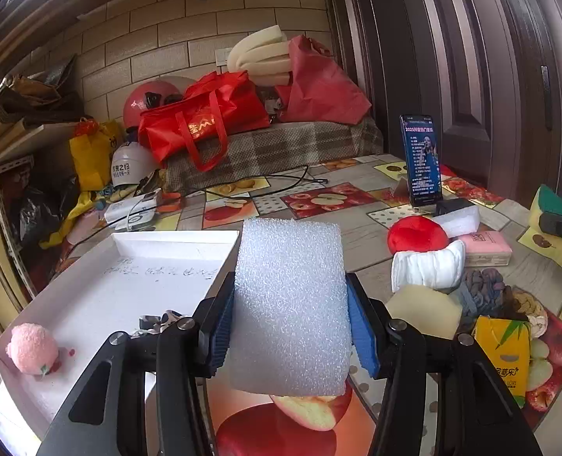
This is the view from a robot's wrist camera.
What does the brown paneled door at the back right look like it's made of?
It looks like dark wood, or something finished to look like wood.
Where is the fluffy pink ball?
It is in the shallow white tray on the left.
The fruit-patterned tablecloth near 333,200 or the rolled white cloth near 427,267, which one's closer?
Of the rolled white cloth near 427,267 and the fruit-patterned tablecloth near 333,200, the lower depth value goes to the rolled white cloth.
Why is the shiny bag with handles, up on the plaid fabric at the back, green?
That shiny bag is actually red, not green.
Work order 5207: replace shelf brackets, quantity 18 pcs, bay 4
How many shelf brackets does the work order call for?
18 pcs
